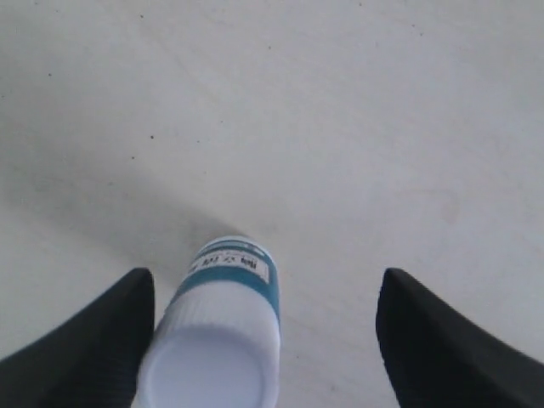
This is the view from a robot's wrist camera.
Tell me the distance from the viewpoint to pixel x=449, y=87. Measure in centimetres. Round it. It's about 16 centimetres away.
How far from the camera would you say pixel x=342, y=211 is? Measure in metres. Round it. Looks like 0.17 metres.
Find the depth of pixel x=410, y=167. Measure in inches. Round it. That's 7 inches.
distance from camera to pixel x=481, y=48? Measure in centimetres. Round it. Depth: 16 centimetres.
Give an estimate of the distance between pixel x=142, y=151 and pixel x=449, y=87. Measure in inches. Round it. Close to 5 inches.
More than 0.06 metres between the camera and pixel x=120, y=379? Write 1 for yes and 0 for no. 1
